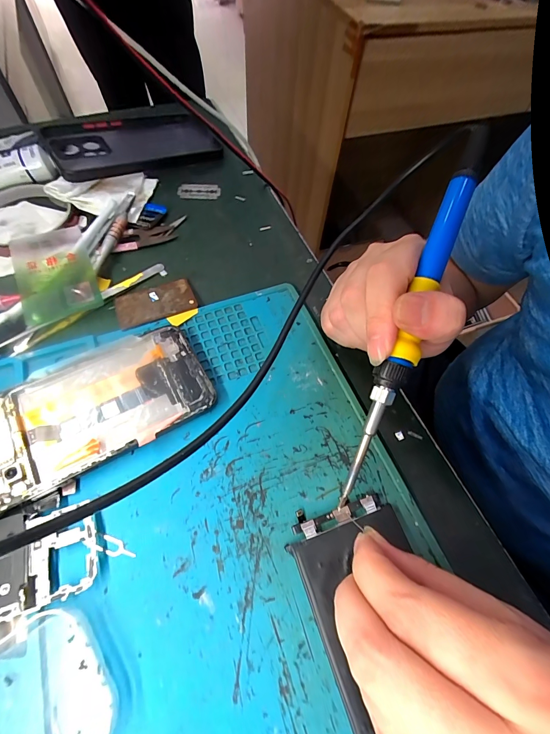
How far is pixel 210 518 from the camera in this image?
185 millimetres

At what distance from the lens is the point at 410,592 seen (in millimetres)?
114

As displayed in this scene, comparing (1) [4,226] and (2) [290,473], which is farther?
(1) [4,226]

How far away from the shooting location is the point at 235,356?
0.238m

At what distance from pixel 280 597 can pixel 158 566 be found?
2.68 inches

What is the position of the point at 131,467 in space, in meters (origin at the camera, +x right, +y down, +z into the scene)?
(-0.089, 0.062, 0.197)

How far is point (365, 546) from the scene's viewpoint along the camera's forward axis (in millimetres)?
143

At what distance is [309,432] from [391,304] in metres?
0.096

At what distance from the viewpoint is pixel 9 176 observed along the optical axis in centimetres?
30.2

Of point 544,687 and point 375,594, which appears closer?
point 544,687

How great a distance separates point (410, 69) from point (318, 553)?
0.797 m

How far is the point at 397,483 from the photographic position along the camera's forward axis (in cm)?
19.8

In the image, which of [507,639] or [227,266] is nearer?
[507,639]

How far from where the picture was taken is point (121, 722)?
0.464 ft

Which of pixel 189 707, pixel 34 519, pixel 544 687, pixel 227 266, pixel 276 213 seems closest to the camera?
pixel 544 687

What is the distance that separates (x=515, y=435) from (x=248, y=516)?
0.272 metres

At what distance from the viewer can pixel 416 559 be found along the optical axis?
0.146 meters

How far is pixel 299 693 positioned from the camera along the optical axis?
5.89 inches

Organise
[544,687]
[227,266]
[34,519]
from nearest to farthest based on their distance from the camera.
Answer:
[544,687] → [34,519] → [227,266]

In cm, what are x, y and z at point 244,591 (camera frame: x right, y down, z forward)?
(-1.6, 12.1, 16.9)

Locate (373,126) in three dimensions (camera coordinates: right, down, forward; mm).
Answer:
(195, -474, 645)

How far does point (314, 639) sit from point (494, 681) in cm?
9.4

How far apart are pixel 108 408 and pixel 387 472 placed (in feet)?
0.603
